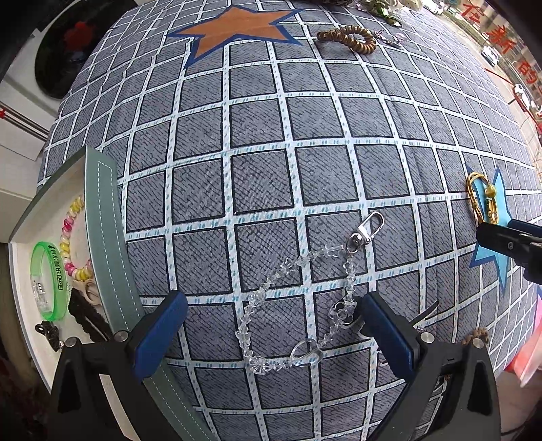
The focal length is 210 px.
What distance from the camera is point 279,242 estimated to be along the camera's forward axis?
11.6 centimetres

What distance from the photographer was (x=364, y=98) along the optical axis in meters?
0.13

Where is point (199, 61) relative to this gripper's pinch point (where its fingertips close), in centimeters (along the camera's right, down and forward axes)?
(-6.6, -18.8, 0.3)

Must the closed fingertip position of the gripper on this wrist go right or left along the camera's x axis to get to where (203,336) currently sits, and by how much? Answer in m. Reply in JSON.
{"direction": "left", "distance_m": 0.042}

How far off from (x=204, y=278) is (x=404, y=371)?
11.2cm

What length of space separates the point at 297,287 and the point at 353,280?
33 mm

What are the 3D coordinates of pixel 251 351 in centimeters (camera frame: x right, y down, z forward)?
(-1.3, 7.1, 11.0)

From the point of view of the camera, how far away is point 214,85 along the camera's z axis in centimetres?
12.9

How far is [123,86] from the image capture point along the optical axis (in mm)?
135

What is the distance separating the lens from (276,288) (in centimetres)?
11.4

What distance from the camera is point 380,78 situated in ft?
0.42

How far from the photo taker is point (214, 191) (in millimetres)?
120

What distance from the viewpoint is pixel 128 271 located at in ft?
0.37

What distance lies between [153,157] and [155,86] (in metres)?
0.08

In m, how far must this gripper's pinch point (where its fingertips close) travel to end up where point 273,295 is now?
0.02

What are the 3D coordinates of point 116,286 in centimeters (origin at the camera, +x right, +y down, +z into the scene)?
(-9.1, 3.2, 9.4)

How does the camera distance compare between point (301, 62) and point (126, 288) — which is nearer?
point (126, 288)

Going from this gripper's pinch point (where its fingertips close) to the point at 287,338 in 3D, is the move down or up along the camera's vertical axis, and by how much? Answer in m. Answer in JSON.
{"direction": "down", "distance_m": 0.027}

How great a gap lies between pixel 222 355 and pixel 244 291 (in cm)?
4.5

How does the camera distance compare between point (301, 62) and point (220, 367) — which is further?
point (301, 62)

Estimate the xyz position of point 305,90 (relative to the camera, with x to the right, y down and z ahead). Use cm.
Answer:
(2.3, -10.3, 12.7)

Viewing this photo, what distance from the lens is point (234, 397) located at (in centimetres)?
10.6

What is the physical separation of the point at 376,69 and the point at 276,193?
156mm

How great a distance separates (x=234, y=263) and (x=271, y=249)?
22 mm
